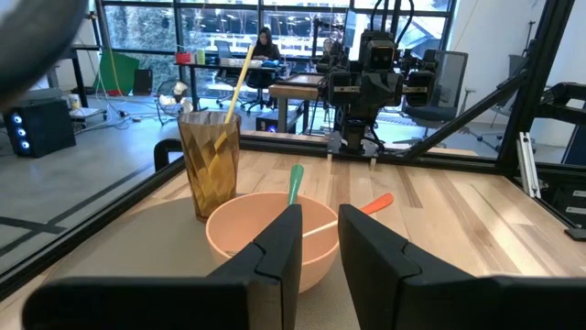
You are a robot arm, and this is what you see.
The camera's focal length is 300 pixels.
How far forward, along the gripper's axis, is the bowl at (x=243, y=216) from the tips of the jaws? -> About 23.7 cm.
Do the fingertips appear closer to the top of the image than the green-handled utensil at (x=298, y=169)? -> No.
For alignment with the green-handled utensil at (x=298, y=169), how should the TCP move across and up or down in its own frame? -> It's 0.7 cm to the left and 8.4 cm down.
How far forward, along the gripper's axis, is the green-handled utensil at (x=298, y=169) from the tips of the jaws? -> About 28.5 cm.
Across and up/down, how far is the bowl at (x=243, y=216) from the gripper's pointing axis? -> The alignment correction needed for the bowl at (x=243, y=216) in gripper coordinates is 7.7 cm to the left and 13.1 cm down.
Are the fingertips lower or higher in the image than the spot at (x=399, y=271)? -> The fingertips are higher in the image.
